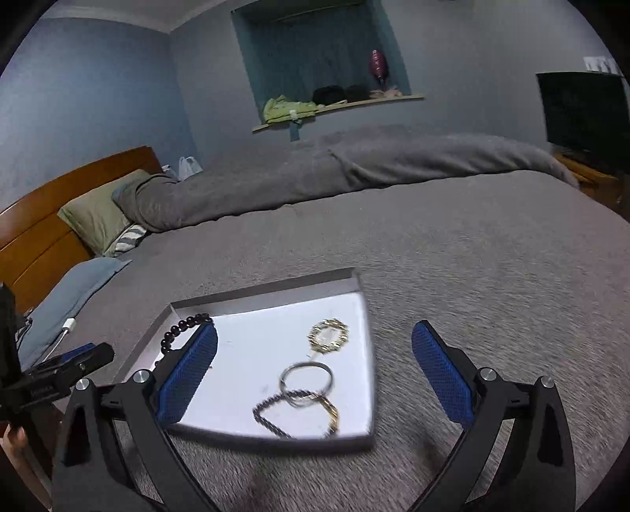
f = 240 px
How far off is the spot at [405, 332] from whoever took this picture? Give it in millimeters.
212 millimeters
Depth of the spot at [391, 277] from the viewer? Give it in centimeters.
29.5 centimeters
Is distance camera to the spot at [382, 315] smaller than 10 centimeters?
No
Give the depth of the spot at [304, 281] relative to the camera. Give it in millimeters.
291 millimeters
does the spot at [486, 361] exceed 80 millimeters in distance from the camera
Yes
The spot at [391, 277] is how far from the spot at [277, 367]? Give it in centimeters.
17.5 centimeters
